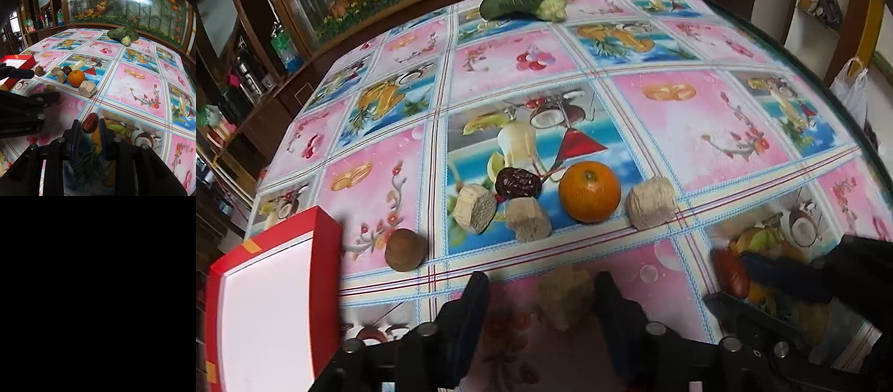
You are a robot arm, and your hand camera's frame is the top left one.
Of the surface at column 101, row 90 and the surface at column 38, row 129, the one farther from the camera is the surface at column 101, row 90.
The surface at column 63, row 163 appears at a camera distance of 8.9 centimeters.
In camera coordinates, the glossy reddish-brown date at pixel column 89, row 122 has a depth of 11.6 centimeters.
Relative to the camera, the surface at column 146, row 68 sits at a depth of 23.0 centimeters.
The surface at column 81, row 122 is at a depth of 12.8 centimeters.
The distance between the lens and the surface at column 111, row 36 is 36.4 centimeters.
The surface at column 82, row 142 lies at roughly 11.1 centimeters from the camera.
